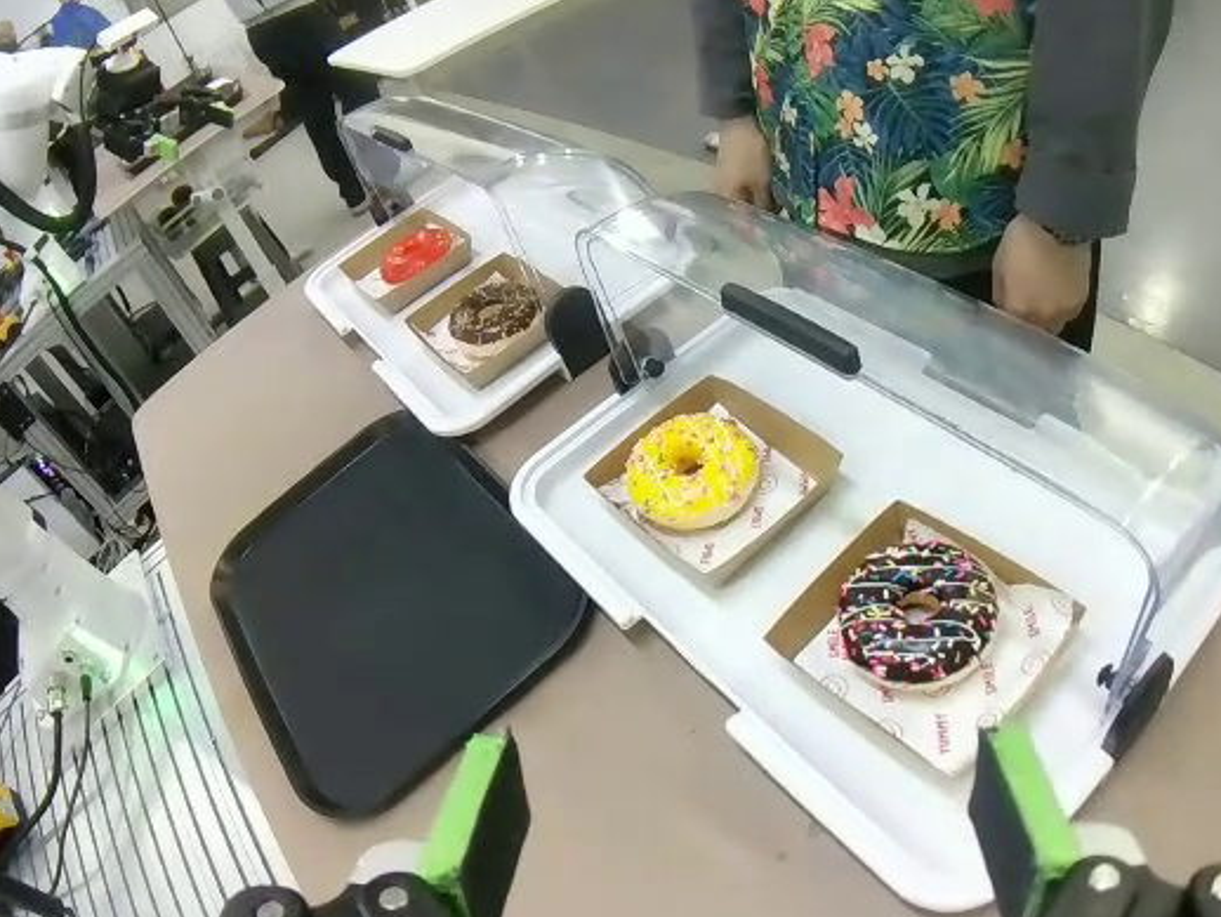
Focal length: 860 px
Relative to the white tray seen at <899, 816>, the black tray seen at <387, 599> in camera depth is farther.
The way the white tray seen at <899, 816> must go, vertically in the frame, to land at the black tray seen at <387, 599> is up.
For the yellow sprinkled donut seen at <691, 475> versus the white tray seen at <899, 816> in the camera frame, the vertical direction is up.
